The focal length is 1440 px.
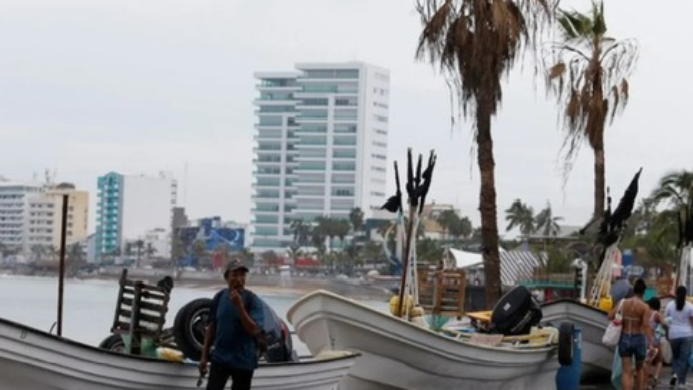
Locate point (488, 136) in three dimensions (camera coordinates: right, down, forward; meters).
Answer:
(2.64, -1.07, 26.73)

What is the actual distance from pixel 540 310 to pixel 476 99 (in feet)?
22.9

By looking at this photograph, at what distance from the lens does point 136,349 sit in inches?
541

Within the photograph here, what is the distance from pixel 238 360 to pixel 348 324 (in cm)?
412

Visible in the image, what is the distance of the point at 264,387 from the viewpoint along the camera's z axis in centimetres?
1376

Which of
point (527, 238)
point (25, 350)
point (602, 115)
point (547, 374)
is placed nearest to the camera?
point (25, 350)

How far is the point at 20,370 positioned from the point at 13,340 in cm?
31

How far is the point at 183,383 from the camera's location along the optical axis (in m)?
13.0

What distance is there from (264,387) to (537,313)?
21.9 ft

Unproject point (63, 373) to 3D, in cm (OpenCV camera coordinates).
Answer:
(-237, 149, 1206)

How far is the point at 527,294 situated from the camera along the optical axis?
19.3 m

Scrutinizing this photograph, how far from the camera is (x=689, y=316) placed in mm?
22081

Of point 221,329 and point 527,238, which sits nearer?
point 221,329

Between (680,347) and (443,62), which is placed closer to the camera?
(680,347)

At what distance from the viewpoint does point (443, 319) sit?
21.8 m

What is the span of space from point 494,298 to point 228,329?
16347 millimetres

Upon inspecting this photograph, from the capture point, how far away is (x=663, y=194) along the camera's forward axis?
70964 mm

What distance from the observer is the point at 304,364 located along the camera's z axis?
46.4 feet

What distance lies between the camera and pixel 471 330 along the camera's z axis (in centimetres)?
2000

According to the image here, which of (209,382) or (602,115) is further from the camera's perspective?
(602,115)

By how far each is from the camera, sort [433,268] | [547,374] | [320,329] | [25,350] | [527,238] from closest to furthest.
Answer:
[25,350]
[320,329]
[547,374]
[433,268]
[527,238]

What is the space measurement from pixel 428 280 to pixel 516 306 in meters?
4.67

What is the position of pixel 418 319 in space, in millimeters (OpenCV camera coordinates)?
(922, 1579, 18348)
